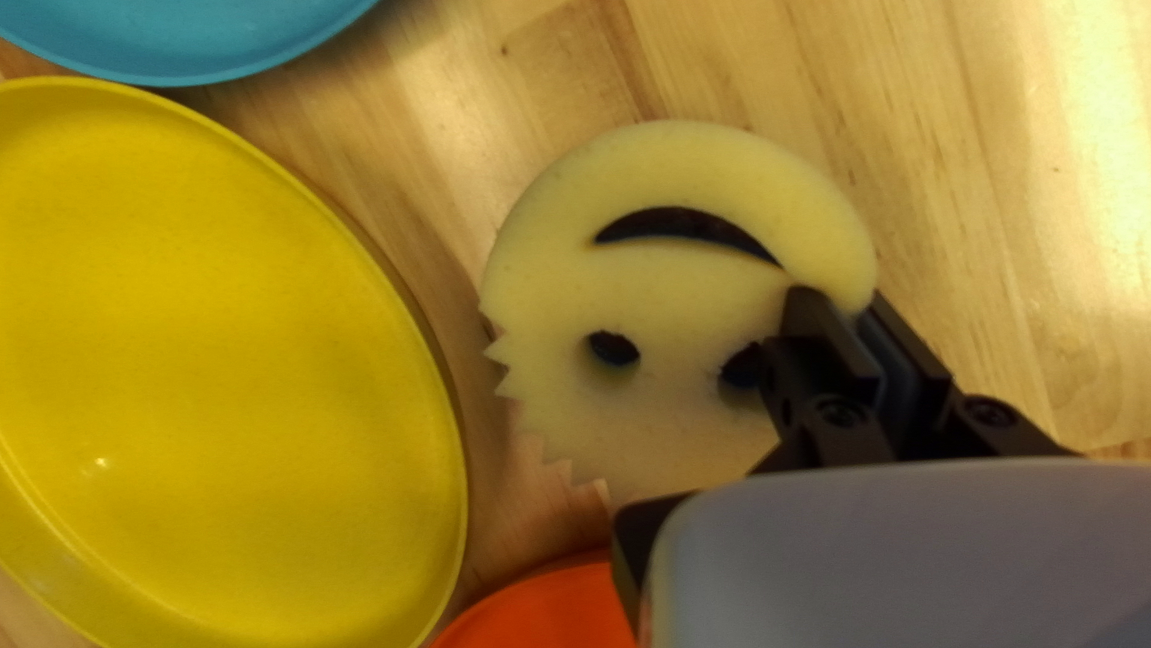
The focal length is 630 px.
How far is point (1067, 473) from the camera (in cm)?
7.6
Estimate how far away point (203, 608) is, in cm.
29.3
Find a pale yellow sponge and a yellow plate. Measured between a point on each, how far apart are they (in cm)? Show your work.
Pale yellow sponge: pixel (649, 300), depth ≈ 15.1 cm
Yellow plate: pixel (234, 507), depth ≈ 26.8 cm
Difference across the image ≈ 18.0 cm
Depth difference = 26.8 − 15.1 = 11.7 cm
Straight-line distance = √(difference across the image² + depth difference²) = √(18.0² + 11.7²) = 21.5 cm
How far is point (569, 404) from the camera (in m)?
0.17
